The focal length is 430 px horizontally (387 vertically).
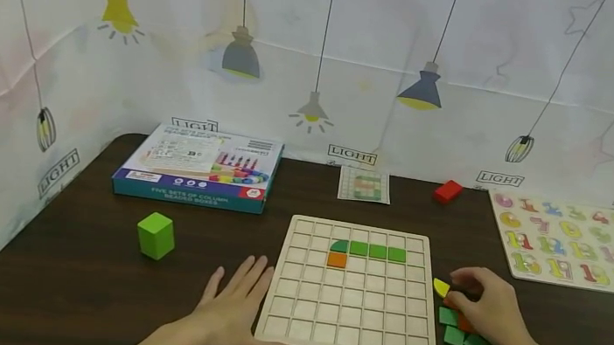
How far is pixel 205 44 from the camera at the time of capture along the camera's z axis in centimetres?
72.0

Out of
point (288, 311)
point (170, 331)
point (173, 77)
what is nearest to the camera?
point (170, 331)

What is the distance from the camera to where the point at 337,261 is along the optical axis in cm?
65.3

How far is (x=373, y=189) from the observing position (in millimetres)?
791

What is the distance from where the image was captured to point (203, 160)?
2.560ft

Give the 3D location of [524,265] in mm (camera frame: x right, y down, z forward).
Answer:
(345, 168, 658)

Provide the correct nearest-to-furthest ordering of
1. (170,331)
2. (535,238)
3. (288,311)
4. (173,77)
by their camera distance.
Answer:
(170,331) → (288,311) → (535,238) → (173,77)

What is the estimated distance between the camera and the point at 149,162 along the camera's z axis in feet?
2.500

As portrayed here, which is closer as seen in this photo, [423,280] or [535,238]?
[423,280]

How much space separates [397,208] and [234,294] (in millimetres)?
315

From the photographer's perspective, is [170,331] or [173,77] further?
[173,77]

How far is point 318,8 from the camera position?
0.616 m

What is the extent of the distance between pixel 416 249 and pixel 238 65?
0.443 m

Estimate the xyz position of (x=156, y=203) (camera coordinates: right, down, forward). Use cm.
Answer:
(-23.0, 5.1, 73.7)

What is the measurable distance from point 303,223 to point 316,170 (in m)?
0.165

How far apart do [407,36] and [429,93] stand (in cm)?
11.5

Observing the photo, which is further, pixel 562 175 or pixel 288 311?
pixel 562 175

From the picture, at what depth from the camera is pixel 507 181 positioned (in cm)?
78.2

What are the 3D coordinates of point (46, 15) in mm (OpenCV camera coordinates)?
(-326, -225, 599)

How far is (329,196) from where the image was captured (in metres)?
0.772

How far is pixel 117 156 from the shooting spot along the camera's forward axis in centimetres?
82.3

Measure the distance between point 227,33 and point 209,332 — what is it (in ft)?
1.552

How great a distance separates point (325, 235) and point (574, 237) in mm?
444
